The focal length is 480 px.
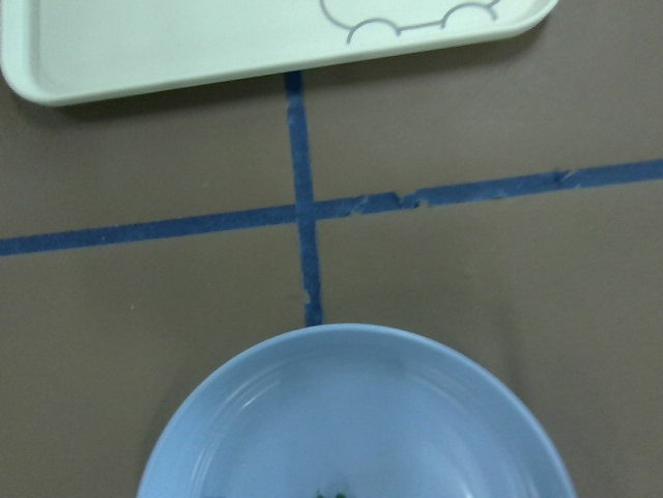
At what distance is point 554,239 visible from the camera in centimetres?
23.7

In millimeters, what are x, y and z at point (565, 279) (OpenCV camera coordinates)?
(113, 16, 234)

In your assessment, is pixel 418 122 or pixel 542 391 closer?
pixel 542 391

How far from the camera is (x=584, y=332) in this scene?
23.0 cm

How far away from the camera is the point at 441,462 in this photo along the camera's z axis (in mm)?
228

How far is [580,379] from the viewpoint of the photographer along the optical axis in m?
0.228

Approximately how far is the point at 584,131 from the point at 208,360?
0.224 meters

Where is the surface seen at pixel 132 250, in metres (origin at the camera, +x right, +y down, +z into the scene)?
(-0.109, 0.002, 0.260)

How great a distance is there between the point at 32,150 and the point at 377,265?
0.207 meters

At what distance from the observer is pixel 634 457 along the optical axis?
8.74 inches

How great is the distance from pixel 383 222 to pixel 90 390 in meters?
0.179

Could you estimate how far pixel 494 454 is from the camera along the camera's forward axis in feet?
0.728

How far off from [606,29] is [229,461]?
289 mm

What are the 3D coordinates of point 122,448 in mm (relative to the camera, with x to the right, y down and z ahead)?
(-110, 105, 249)

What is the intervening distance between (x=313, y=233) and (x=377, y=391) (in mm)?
85

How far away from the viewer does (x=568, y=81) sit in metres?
0.244

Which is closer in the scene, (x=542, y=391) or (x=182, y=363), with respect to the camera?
(x=542, y=391)

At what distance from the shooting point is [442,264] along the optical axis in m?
0.241

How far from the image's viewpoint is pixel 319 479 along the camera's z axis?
234 millimetres

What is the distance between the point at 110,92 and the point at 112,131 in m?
0.021

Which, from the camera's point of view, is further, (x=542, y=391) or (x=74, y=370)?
(x=74, y=370)
